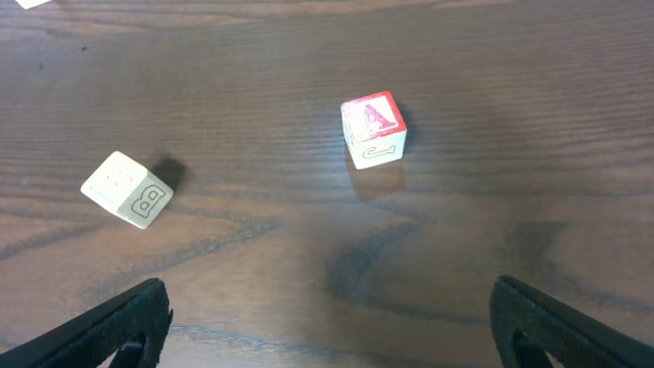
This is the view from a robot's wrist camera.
What depth does the camera see pixel [194, 248] at?
Answer:
I'd estimate 19.4 centimeters.
What's the as-the-crow-flies distance from pixel [73, 235] to pixel [54, 257]?
Answer:
It comes to 1.5 centimeters.
I'm trying to figure out if pixel [400, 199] or pixel [369, 40] is closer to the camera. Which?
Answer:
Pixel [400, 199], it seems.
how far apart pixel [369, 40] and pixel [194, 248]
Answer:
It comes to 19.4 centimeters.
What depth does the camera see pixel [417, 186] at?
Answer:
About 19.6 centimeters.
How far does pixel [283, 79] lie from the point of view of this shot?
Answer:
Roughly 24.5 centimeters.
How far does pixel [417, 186] sit from pixel [400, 199]?
Answer:
The distance is about 1.4 centimeters.
